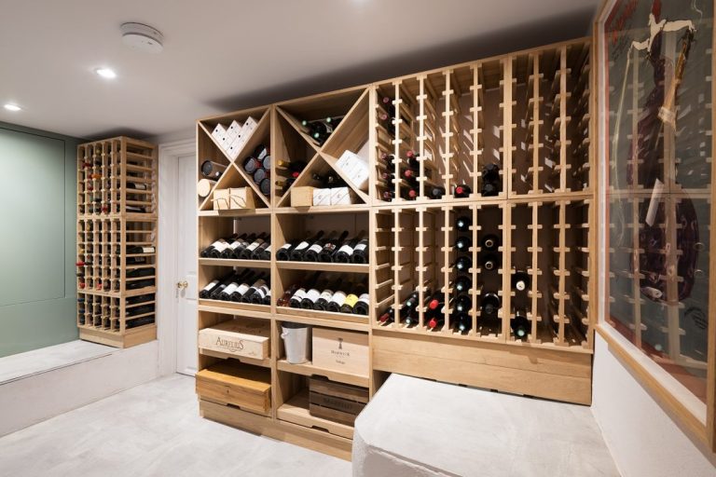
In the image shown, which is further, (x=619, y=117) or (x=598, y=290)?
(x=598, y=290)

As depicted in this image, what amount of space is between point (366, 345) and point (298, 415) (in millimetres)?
710

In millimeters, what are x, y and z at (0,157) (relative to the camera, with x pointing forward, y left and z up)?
(2881, 3021, 681)

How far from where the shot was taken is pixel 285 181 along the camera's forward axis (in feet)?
7.55

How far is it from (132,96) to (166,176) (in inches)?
42.0

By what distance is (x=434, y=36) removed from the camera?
1696 mm

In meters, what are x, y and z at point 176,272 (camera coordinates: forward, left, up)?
(3.43, 1.82, -0.34)

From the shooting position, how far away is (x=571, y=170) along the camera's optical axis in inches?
72.4

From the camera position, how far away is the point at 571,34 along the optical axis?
65.9 inches

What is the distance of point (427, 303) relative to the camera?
1.93 meters

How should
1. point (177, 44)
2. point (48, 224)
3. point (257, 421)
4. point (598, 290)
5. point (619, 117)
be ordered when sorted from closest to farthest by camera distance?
point (619, 117) → point (598, 290) → point (177, 44) → point (257, 421) → point (48, 224)

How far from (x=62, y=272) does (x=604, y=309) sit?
4.31m

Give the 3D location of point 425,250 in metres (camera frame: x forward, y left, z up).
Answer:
(1.81, -0.36, -0.06)

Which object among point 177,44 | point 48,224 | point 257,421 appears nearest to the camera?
point 177,44

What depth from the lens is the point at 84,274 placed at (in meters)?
3.36

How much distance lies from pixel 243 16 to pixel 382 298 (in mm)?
1589

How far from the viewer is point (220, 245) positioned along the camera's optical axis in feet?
8.25

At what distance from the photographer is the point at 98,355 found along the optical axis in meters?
2.96

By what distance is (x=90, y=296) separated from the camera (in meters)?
3.38

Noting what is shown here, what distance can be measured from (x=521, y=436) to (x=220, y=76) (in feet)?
7.97

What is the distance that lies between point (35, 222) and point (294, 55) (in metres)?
2.99

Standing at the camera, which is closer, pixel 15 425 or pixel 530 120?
pixel 530 120

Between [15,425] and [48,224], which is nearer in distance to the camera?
[15,425]
